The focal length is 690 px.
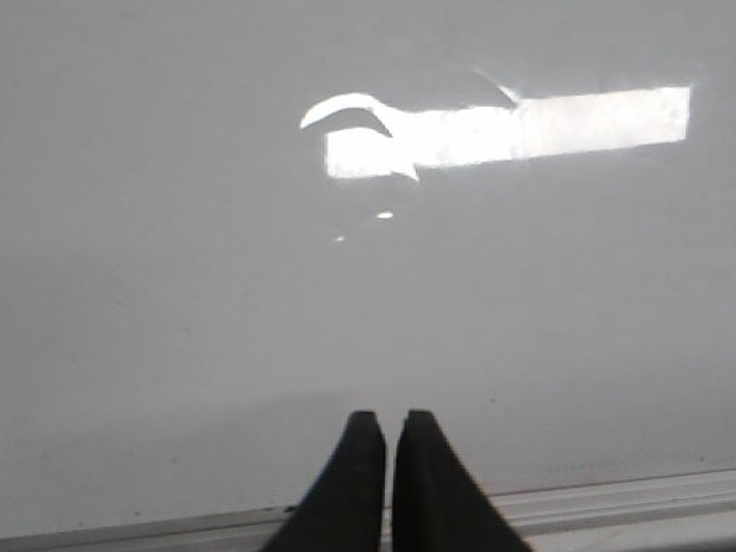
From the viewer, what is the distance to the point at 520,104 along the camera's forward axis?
20.7 centimetres

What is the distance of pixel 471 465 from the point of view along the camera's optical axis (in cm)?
20.8

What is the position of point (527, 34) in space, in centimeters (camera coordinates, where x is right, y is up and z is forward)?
(4.8, 7.3, 20.8)

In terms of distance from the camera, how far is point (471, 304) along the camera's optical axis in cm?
20.1

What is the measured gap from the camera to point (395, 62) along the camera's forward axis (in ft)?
0.669

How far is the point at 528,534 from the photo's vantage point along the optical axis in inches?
7.75

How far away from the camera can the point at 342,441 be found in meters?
0.098

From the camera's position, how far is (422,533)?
8.0cm

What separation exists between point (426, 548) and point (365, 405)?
0.126 m

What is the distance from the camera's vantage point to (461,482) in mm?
90

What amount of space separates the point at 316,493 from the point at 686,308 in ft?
0.522

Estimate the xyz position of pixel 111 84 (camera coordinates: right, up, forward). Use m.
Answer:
(-0.070, 0.052, 0.192)

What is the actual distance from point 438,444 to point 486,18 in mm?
152

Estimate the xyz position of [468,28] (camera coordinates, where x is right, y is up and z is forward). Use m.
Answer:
(0.030, 0.074, 0.207)

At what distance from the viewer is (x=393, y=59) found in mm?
204
